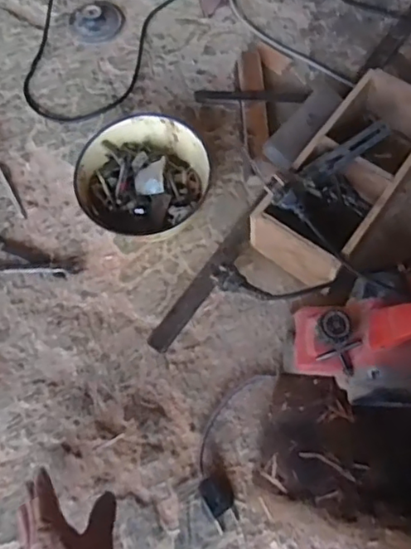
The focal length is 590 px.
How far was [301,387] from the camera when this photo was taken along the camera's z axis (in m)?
0.743

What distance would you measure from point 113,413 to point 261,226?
0.292 meters

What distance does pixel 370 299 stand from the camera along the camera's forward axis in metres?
0.705

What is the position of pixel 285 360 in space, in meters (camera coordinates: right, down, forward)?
(0.101, 0.102, 0.766)

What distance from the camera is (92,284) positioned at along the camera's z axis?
0.830 meters

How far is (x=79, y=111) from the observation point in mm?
921

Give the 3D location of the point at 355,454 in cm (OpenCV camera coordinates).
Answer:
(17.8, 20.3, 73.2)

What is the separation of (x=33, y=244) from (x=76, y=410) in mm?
239

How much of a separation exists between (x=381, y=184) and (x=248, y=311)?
0.241m

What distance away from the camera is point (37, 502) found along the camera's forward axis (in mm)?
640

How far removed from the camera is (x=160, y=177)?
77.6cm

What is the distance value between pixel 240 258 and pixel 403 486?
33.3 cm

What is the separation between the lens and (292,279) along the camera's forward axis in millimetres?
808

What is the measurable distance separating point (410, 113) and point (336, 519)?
0.526m

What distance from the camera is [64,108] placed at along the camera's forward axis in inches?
36.34

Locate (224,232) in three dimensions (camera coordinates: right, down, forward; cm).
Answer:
(2.7, -6.4, 83.9)

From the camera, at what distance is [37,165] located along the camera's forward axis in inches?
35.26

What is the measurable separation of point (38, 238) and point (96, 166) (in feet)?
0.455
